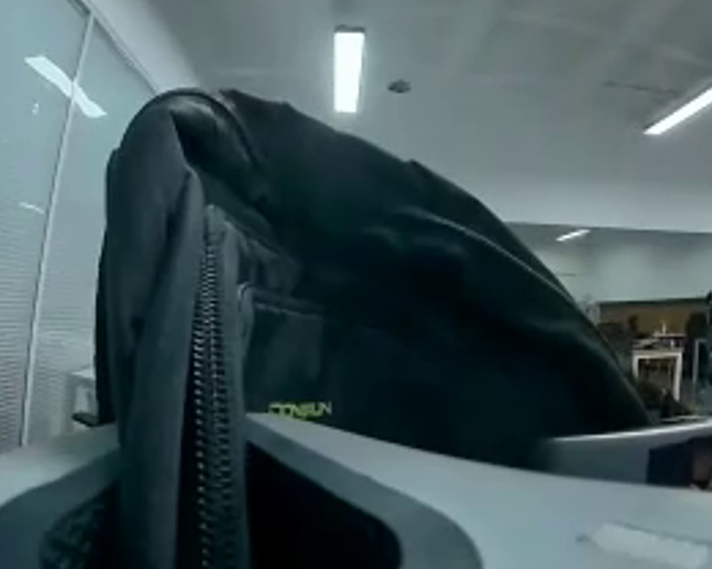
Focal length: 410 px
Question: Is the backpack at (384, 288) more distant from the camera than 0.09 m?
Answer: yes

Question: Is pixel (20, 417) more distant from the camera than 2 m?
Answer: no

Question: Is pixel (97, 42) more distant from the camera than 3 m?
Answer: no

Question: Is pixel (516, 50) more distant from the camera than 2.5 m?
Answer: yes

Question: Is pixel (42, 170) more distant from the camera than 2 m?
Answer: no

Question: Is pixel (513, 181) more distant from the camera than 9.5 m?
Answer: no

